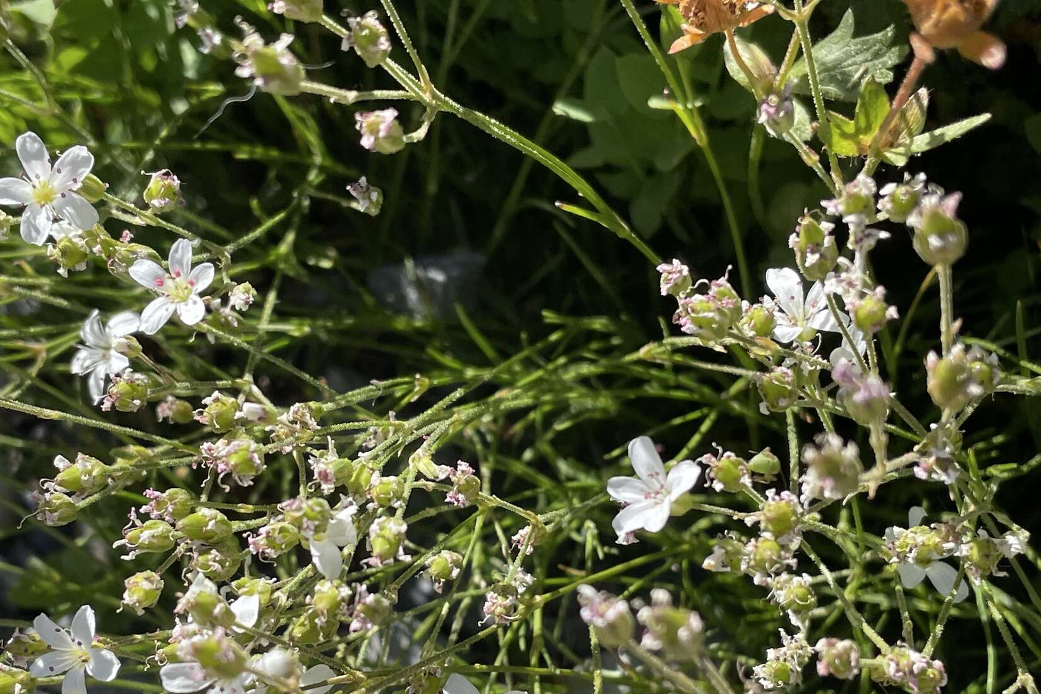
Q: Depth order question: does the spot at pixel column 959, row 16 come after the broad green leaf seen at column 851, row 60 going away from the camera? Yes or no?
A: No
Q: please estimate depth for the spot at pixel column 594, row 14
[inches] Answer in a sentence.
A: The depth of the spot at pixel column 594, row 14 is 8.7 inches.
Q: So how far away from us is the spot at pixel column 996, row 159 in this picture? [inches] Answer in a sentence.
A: The spot at pixel column 996, row 159 sits 8.8 inches from the camera.
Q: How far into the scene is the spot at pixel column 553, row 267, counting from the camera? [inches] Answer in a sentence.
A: The estimated depth of the spot at pixel column 553, row 267 from the camera is 9.9 inches.
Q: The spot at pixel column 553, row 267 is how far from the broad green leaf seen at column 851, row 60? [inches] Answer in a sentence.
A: The spot at pixel column 553, row 267 lies at a distance from the broad green leaf seen at column 851, row 60 of about 2.7 inches.
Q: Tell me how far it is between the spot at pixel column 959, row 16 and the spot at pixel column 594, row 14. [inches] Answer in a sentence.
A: A string stretched from the spot at pixel column 959, row 16 to the spot at pixel column 594, row 14 would measure 2.9 inches.
